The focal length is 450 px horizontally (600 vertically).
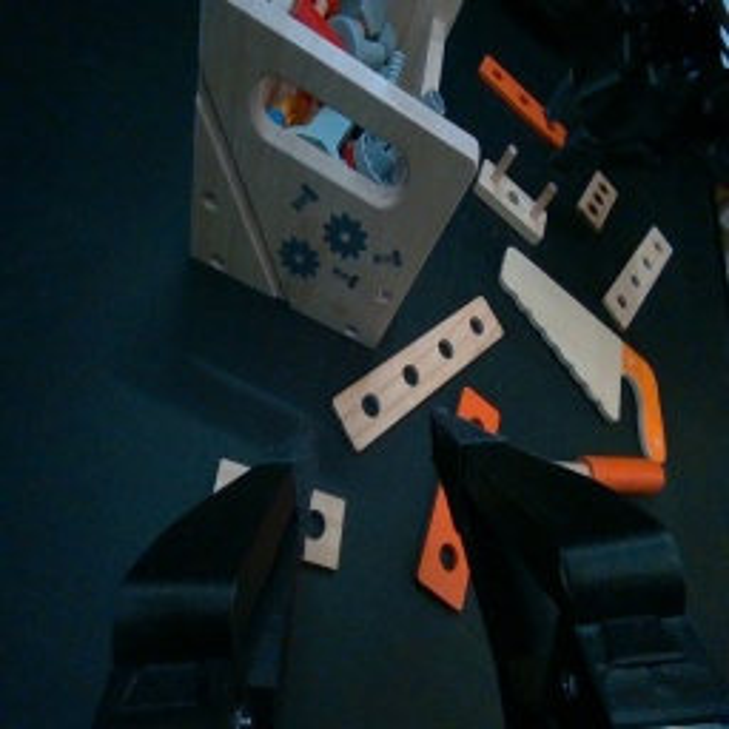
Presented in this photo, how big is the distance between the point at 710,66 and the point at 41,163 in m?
0.36

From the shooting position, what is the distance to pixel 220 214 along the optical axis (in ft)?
0.67

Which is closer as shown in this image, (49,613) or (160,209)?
(49,613)

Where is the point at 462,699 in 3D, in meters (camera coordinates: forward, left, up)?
(0.204, -0.045, -0.115)

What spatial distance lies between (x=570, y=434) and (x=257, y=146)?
0.752ft

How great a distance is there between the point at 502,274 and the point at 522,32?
25.5cm

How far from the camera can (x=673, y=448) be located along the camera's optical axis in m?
0.32

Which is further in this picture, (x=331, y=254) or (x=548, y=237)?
(x=548, y=237)

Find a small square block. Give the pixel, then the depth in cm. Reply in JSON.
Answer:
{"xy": [320, 522], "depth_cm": 20.7}

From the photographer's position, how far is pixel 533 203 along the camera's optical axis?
34.2cm

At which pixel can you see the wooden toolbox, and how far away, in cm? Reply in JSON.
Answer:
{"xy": [314, 158], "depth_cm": 17.5}

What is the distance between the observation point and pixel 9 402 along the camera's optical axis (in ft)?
0.60

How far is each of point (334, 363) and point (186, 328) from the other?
0.248 ft

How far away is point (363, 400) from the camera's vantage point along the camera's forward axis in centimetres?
23.8

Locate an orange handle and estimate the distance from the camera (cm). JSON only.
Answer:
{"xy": [647, 394], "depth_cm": 32.1}

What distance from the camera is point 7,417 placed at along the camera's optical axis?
0.18m

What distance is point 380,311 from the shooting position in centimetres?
22.5

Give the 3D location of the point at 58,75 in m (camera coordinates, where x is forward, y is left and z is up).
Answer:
(0.239, 0.166, 0.119)

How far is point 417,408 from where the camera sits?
0.25 m

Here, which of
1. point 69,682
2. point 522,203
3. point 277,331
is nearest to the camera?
point 69,682
